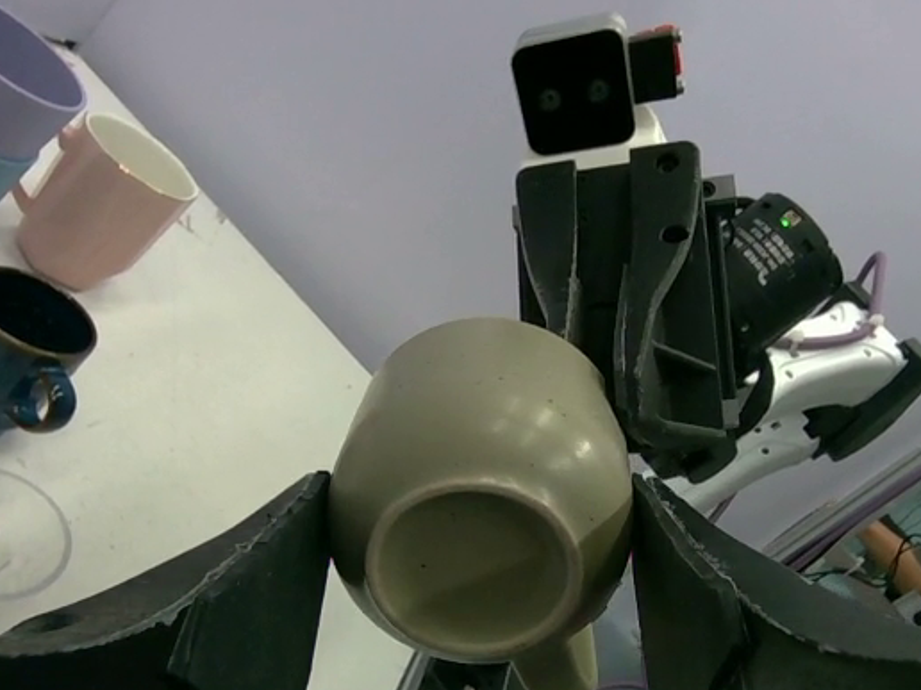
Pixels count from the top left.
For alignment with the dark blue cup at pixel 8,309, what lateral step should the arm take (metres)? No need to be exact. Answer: Left by 0.26 metres
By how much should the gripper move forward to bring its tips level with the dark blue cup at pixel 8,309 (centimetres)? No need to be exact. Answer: 21 centimetres
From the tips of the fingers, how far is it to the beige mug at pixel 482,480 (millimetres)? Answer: 36 millimetres
